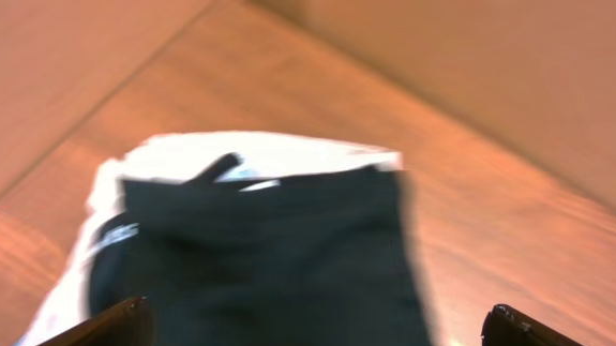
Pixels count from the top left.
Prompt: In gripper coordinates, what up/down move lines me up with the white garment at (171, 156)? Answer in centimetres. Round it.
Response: down 5

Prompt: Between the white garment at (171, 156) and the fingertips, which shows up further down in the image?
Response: the fingertips

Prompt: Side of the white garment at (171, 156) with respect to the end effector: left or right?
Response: left

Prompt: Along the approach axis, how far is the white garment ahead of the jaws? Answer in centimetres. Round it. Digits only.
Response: 28

